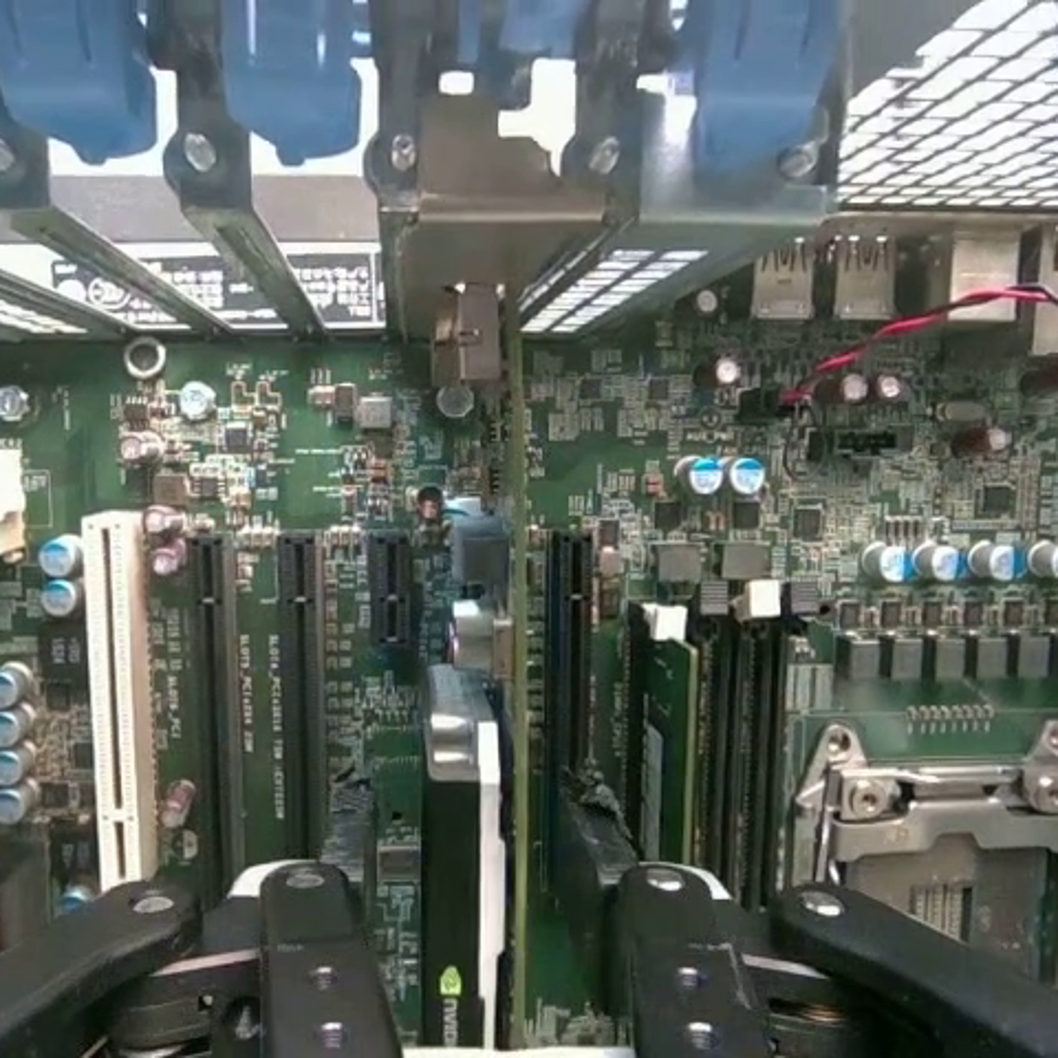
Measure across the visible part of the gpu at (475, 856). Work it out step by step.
True size: about 1.3 cm
Edges: (422, 856), (505, 856)
Size in pixels = 505 - 422 = 83 px
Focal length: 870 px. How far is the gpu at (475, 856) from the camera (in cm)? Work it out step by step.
Depth = focal length * true size / size in pixels = 870 * 1.3 / 83 = 13.6 cm
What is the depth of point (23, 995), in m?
0.080
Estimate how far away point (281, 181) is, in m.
0.196
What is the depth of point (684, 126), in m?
0.087
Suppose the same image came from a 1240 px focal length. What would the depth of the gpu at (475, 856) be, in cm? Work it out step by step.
Depth = focal length * true size / size in pixels = 1240 * 1.3 / 83 = 19.4 cm
